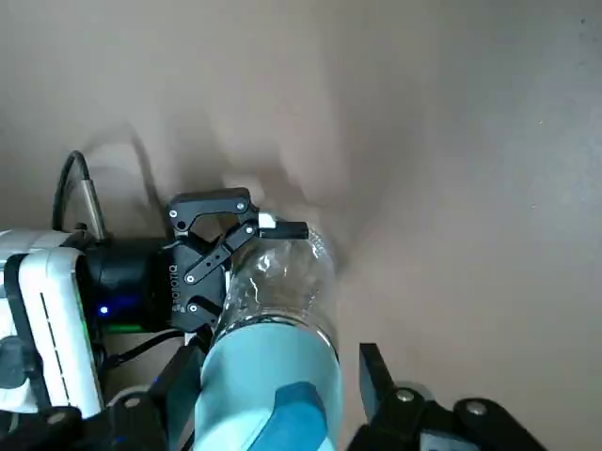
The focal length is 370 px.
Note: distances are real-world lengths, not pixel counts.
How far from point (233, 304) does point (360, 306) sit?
169mm

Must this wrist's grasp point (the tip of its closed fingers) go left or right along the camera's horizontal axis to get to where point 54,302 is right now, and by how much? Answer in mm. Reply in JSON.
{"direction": "left", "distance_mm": 119}

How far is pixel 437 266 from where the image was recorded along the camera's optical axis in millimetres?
324

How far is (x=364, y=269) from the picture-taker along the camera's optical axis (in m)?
0.325

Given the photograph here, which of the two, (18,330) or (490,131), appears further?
(490,131)

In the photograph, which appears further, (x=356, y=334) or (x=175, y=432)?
(x=356, y=334)

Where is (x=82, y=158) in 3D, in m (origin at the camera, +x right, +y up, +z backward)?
(-0.161, 0.051, -0.265)

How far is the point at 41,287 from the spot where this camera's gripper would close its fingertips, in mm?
129

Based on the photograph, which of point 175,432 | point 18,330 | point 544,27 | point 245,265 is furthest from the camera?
point 544,27

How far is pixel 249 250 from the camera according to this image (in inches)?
10.81

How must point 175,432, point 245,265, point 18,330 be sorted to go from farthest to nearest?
point 245,265 > point 18,330 > point 175,432

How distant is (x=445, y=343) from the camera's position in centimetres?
34.2

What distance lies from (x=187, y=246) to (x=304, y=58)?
170mm

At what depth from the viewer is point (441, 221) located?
1.029ft

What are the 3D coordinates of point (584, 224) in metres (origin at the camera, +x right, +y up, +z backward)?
(0.244, 0.003, -0.312)

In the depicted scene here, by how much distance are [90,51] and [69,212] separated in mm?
136

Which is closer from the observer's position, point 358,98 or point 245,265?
point 245,265

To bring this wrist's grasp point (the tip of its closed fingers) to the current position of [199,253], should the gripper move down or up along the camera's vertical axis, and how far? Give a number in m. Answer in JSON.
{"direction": "up", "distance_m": 0.035}

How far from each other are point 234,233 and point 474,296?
0.224 meters

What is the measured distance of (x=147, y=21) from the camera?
278mm

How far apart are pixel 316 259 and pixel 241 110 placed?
0.134 metres

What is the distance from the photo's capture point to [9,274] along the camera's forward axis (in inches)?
7.16

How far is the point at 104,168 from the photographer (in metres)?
0.307

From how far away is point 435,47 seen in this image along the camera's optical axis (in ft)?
0.918

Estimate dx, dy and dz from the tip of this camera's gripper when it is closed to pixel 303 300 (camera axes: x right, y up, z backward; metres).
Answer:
(0.009, 0.016, -0.038)

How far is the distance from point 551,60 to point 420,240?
0.171m

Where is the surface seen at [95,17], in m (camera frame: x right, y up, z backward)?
(-0.159, 0.162, -0.278)
